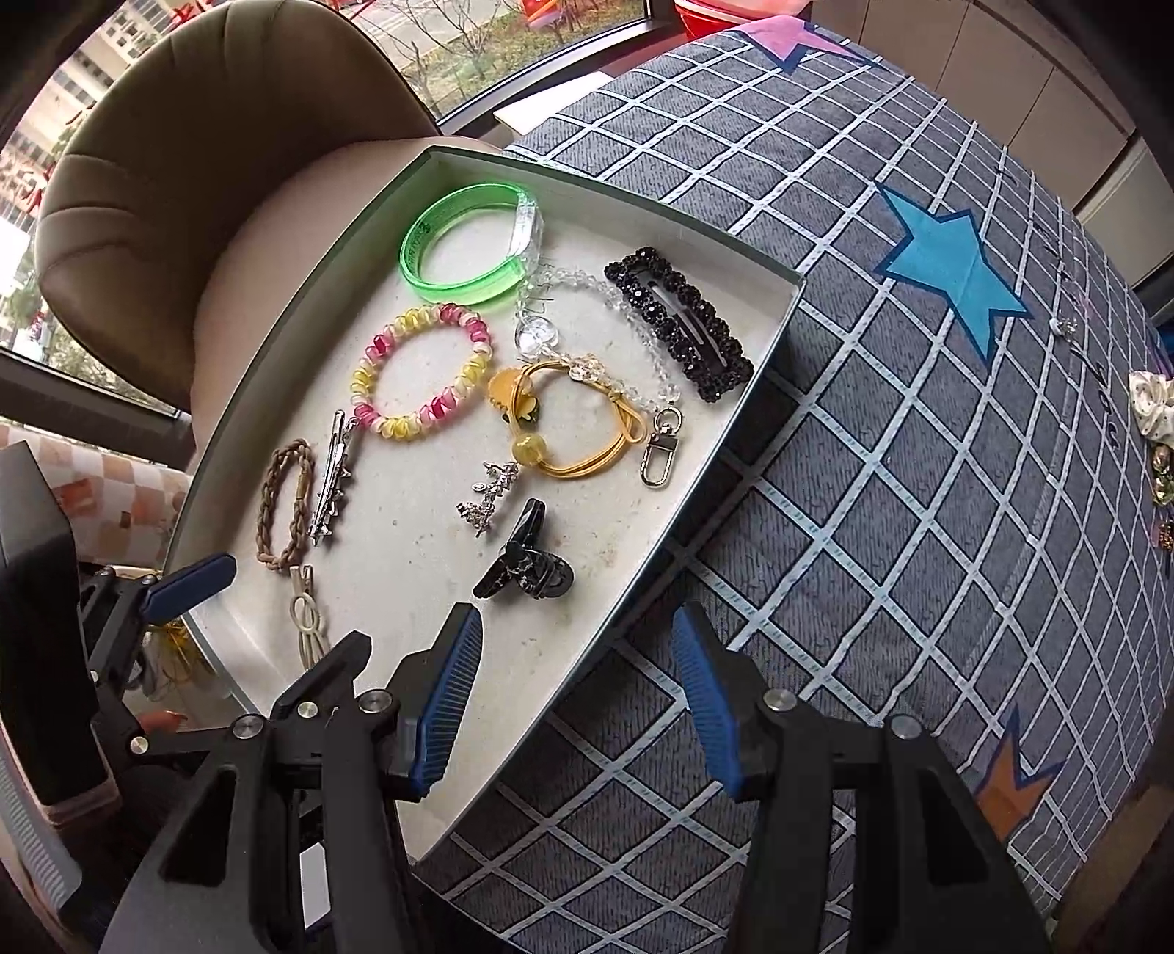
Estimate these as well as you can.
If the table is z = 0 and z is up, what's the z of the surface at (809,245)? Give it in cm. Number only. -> 0.0
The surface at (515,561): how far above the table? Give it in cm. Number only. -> 1.9
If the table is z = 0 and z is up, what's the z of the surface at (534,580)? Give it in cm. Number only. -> 1.7
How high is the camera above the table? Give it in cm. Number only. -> 18.0
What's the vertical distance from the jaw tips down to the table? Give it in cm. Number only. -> 4.8
